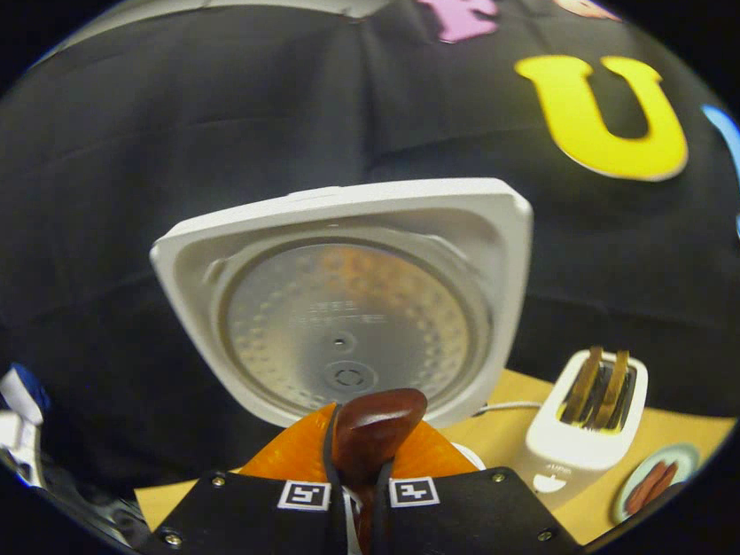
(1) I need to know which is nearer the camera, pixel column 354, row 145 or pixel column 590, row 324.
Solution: pixel column 590, row 324
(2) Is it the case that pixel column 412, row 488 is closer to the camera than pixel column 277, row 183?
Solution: yes
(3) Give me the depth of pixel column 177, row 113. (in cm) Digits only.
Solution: 52.5
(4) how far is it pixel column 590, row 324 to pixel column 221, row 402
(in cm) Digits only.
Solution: 104.1
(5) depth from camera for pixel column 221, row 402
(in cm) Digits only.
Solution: 76.3
